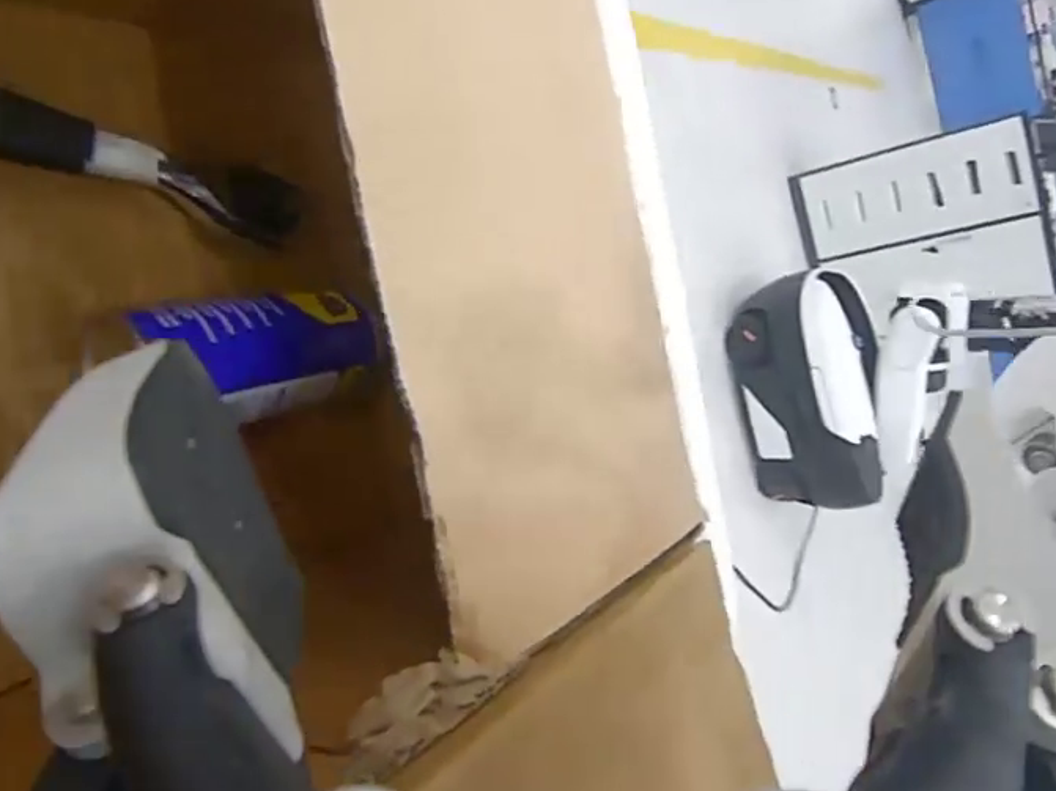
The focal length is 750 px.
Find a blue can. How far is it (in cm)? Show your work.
Position in the image: (269, 354)
Edge pixels: (247, 297), (259, 418)
Apparent size = √((259 - 247)² + (418 - 297)²) = 122 px
Actual size ≈ 4.3 cm
Distance from the camera = focal length × actual size / apparent size = 750 × 4.3 / 122 = 26.4 cm
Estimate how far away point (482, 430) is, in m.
0.192
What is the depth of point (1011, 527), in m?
0.099
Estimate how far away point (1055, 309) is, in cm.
191.5
